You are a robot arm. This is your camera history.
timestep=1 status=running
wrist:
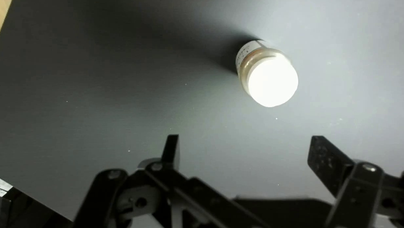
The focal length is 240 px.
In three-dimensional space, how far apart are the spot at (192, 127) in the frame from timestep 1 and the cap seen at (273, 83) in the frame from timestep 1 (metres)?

Around 0.165 meters.

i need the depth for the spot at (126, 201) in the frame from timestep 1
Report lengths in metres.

Roughly 0.108 meters.

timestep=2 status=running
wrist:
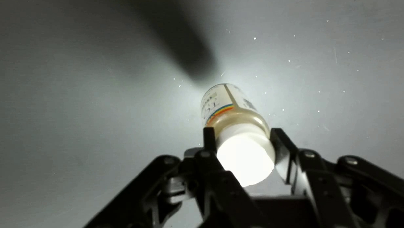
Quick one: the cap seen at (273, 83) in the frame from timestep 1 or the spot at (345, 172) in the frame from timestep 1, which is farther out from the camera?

That would be the cap seen at (273, 83) in the frame from timestep 1.

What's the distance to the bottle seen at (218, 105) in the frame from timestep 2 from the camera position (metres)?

It's 0.188 meters away.

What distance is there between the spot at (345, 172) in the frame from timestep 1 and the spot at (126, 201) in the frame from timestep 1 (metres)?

Best guess: 0.107 meters.

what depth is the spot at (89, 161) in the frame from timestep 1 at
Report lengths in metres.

I'd say 0.382 meters.

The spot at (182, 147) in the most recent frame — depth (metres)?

0.377 meters from the camera.

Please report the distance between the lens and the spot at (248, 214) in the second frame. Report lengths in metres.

0.076 meters.

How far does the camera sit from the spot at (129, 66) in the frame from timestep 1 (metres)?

Depth: 0.318 meters.

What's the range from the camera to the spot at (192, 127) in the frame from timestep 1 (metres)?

Maybe 0.346 meters.

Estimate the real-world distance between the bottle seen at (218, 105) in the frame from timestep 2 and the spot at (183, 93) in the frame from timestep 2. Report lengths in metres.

Roughly 0.167 meters in a straight line.

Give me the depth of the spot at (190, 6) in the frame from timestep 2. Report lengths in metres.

The spot at (190, 6) in the frame from timestep 2 sits about 0.311 meters away.

